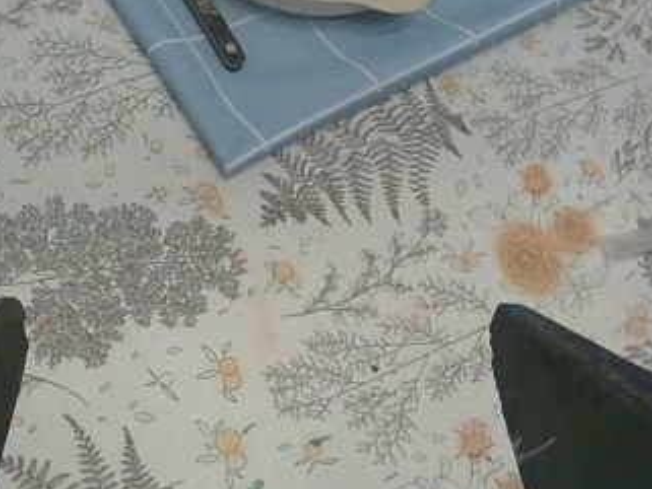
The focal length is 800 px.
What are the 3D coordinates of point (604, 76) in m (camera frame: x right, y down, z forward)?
(0.191, -0.117, 0.562)

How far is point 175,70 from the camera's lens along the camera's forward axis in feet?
1.444

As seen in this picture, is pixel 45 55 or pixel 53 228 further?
pixel 45 55

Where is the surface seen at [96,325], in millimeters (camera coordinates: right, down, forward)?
(-111, 39, 379)

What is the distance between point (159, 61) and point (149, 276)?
0.413 ft

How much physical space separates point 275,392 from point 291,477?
4.2 centimetres

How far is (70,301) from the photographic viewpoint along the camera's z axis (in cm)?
37.9

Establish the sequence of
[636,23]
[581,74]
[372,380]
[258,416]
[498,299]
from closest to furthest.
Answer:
[258,416]
[372,380]
[498,299]
[581,74]
[636,23]

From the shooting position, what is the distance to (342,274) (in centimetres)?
43.5

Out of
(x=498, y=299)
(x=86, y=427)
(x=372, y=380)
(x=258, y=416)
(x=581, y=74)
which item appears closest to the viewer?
(x=86, y=427)

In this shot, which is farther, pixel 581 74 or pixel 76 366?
pixel 581 74

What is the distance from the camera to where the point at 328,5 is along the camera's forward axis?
472 millimetres

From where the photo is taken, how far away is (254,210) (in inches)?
17.01

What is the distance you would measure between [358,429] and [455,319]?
8.7 cm

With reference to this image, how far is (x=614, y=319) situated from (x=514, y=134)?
0.128 metres

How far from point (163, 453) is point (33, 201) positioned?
5.54 inches

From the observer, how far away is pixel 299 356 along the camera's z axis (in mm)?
409

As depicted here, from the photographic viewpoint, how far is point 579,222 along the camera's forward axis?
0.505 m

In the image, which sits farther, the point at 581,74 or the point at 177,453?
the point at 581,74

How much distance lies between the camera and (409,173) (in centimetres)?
47.6

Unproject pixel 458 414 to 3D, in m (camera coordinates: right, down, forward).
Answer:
(0.069, 0.089, 0.427)

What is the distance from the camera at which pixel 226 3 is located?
0.471 meters

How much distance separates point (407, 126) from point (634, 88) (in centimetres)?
18.7
